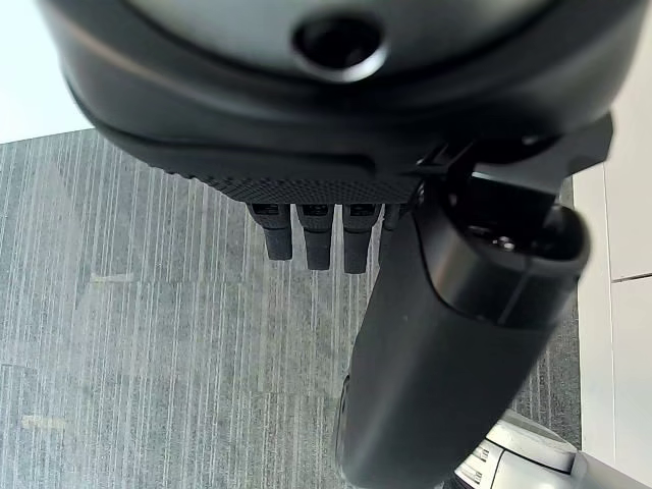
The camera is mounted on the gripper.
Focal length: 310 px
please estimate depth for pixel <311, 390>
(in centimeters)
I'd say 60.5 cm.
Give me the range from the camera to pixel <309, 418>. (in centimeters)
Depth: 60.2 cm.
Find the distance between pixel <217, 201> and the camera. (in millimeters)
Depth: 681 mm.
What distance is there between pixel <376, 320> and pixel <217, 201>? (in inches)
~26.7 in
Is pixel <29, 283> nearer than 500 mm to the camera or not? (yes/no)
No
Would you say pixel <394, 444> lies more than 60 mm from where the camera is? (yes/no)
Yes
